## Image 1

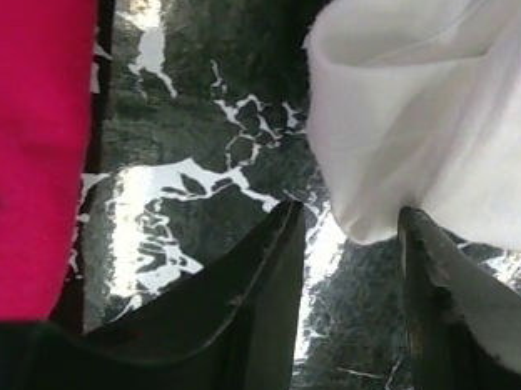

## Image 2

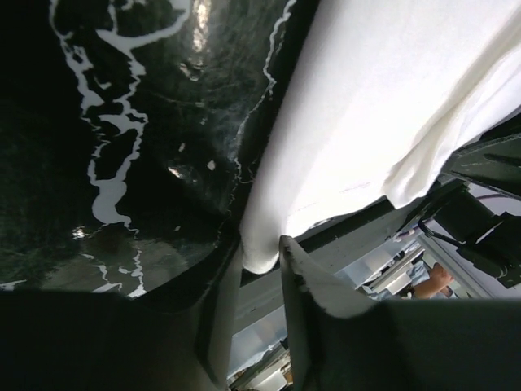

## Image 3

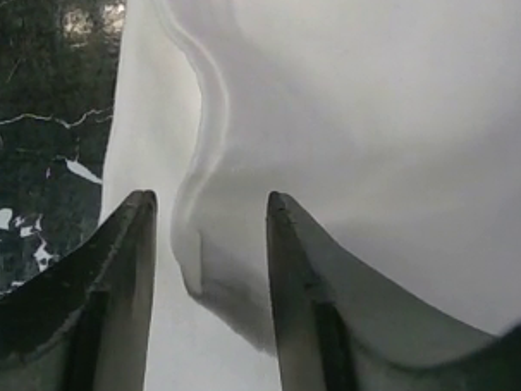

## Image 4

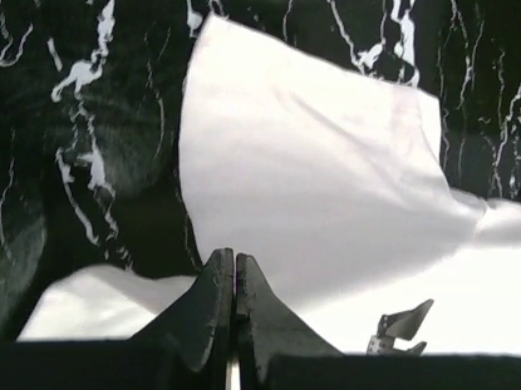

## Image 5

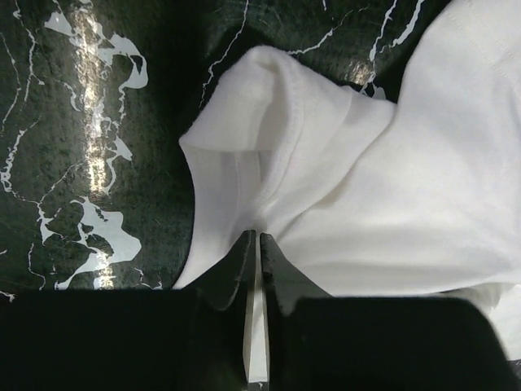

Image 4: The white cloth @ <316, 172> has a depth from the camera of 27 cm.
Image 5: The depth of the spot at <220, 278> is 9 cm.
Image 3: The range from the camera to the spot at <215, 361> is 20 cm.
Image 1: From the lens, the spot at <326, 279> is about 19 cm away.
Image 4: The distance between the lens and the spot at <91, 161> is 20 cm.
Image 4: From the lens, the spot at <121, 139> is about 21 cm away.
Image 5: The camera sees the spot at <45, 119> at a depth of 11 cm.
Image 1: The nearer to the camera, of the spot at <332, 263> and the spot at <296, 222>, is the spot at <296, 222>.
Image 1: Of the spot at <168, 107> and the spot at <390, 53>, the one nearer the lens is the spot at <390, 53>.
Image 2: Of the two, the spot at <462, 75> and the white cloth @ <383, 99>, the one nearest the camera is the white cloth @ <383, 99>.
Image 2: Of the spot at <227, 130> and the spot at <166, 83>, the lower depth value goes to the spot at <166, 83>.
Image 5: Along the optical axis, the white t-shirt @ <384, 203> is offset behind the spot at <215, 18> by 5 cm.
